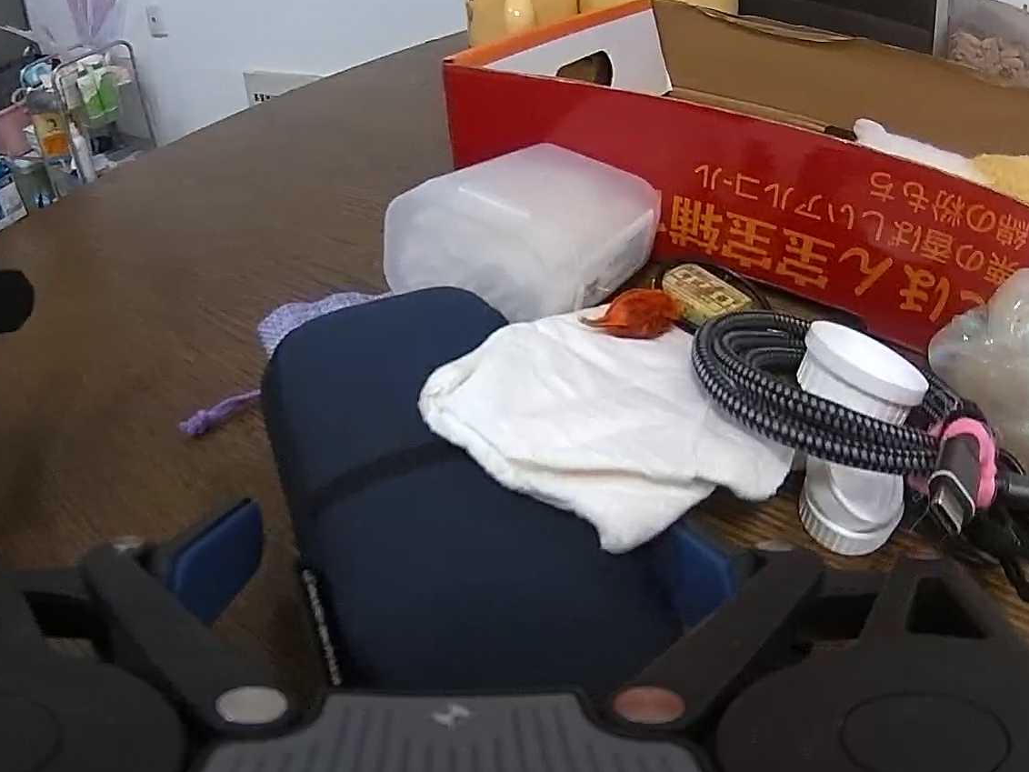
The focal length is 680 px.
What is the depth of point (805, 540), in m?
0.156
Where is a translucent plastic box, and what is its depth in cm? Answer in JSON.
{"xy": [517, 228], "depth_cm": 20.1}
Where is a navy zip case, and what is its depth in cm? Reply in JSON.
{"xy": [417, 510], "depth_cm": 12.4}
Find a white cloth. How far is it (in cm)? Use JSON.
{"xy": [590, 410], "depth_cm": 14.5}
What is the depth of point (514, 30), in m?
0.465
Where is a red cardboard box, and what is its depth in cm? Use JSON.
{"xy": [817, 237], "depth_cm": 21.1}
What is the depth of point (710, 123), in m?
0.213
